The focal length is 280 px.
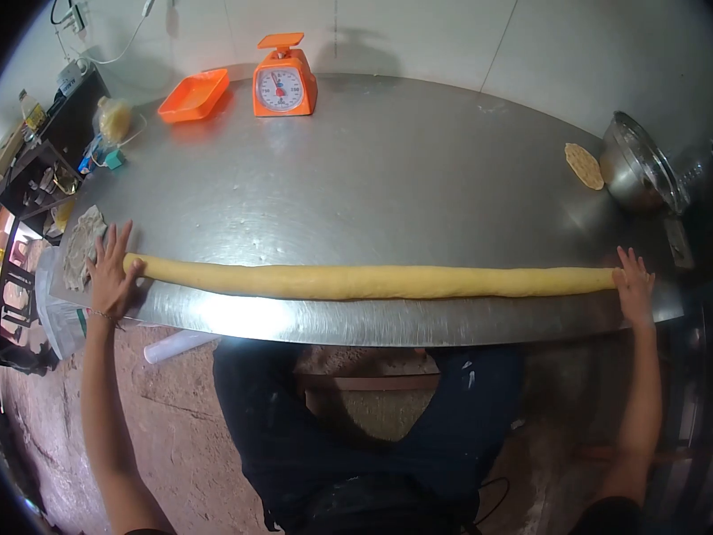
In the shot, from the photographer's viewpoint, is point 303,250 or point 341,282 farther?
point 303,250

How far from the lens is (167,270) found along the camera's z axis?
33.3 centimetres

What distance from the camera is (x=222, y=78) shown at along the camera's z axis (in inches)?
17.85

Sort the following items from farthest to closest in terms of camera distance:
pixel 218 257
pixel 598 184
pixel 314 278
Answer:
pixel 598 184 > pixel 218 257 > pixel 314 278

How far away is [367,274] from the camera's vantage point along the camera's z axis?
1.105 ft

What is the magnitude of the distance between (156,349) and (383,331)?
1.135 metres

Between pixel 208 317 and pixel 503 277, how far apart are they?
1.371ft

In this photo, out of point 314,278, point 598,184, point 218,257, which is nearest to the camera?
point 314,278

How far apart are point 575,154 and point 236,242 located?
785mm

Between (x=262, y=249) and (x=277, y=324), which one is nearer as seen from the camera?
(x=277, y=324)

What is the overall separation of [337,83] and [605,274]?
687 millimetres

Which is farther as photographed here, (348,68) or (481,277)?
(348,68)

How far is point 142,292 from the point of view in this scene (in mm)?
351

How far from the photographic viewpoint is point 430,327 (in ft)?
1.161

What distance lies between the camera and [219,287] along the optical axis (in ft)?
1.092

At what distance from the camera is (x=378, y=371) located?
1050mm

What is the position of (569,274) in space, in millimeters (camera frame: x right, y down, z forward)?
(340, 11, 342)

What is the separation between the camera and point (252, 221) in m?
0.394

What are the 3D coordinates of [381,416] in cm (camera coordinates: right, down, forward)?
(5.3, 34.6, 56.7)

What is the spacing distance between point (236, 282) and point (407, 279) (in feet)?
0.721

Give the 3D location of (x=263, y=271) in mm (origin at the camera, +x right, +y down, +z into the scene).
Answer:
(-117, 6, 331)

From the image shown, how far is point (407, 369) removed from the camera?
1.066 meters

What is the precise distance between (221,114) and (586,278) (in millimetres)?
796
